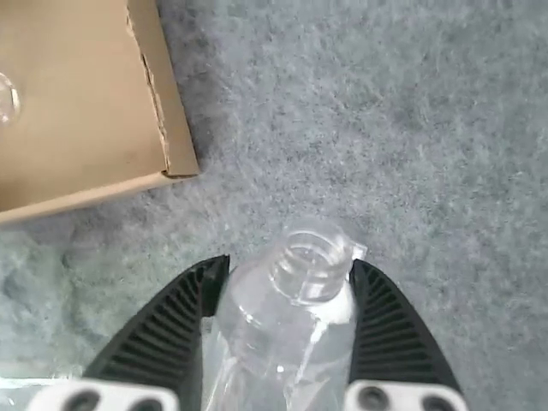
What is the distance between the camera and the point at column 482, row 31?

Estimated at 218 mm.

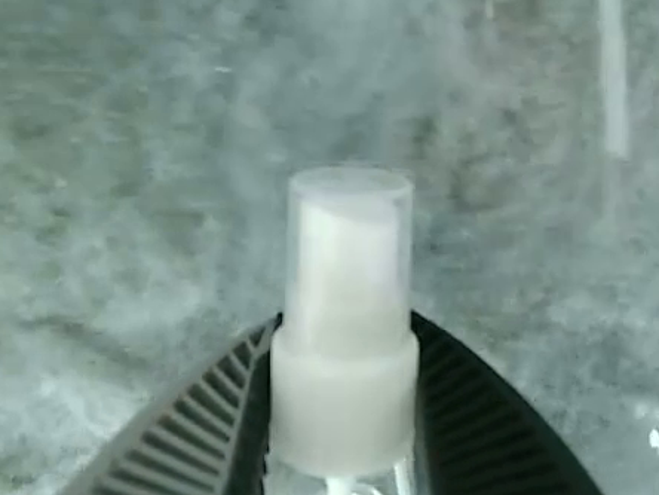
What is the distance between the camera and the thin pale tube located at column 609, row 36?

Estimated at 125 mm.

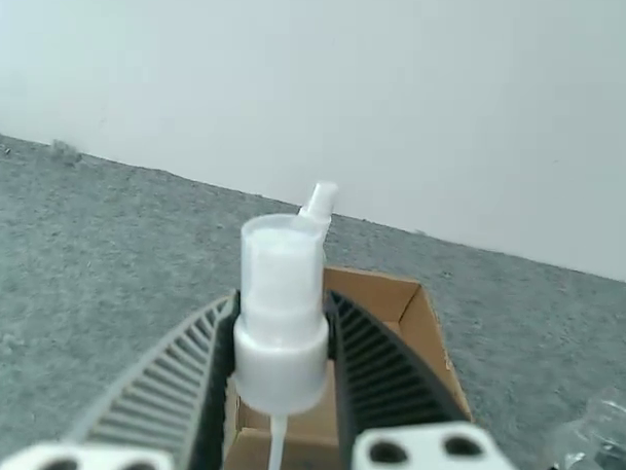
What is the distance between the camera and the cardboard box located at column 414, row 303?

Estimated at 407 mm.

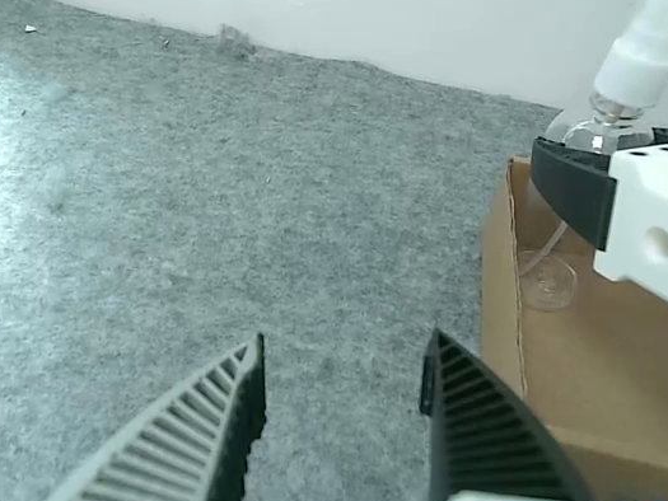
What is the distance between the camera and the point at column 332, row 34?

Estimated at 429 mm.

